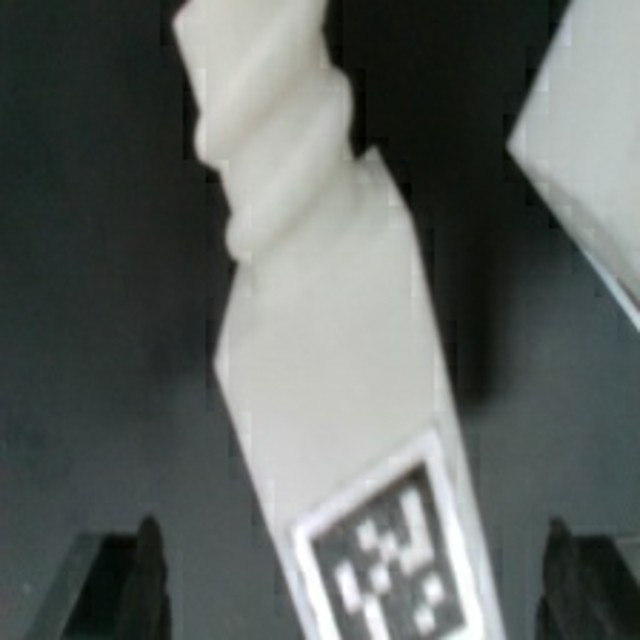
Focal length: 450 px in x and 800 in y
The 3D distance between pixel <407, 270> and pixel <501, 301> comes to 1.7 inches.
Pixel <475, 401> and pixel <530, 284> sit about 0.7 inches from each other.
Of pixel <407, 270> and pixel <530, 284>, the camera is farther from pixel <530, 284>.
From where the picture was taken, pixel <518, 195> is about 3.6 inches away.
From the viewpoint of this photo, pixel <475, 401> is 4.0 inches away.
From where the picture was taken, pixel <30, 470> is about 3.9 inches away.
